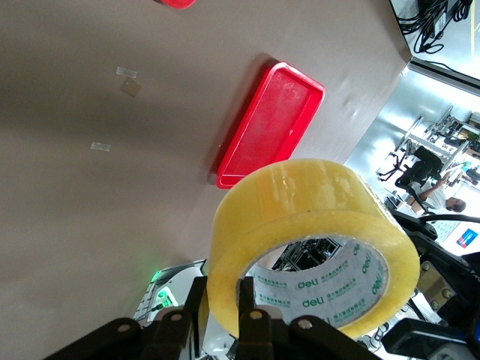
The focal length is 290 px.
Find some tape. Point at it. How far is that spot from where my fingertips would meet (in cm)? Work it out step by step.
Where the fingertips would meet: at (224, 293), depth ~ 16.4 cm
Tape: at (294, 200), depth ~ 13.1 cm
Ahead = object depth - fingertip depth = 13.1 - 16.4 = -3.3 cm
Right of the fingertips ~ 3.4 cm
Down from the fingertips ~ -5.4 cm
Total distance = sqrt(ahead**2 + right**2 + down**2) = sqrt((-3.3)**2 + 3.4**2 + (-5.4)**2) = 7.2 cm
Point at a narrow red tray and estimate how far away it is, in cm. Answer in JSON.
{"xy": [287, 99], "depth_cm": 74.1}
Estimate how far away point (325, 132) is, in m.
1.02
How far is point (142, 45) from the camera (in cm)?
43.8
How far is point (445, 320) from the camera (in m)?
0.25
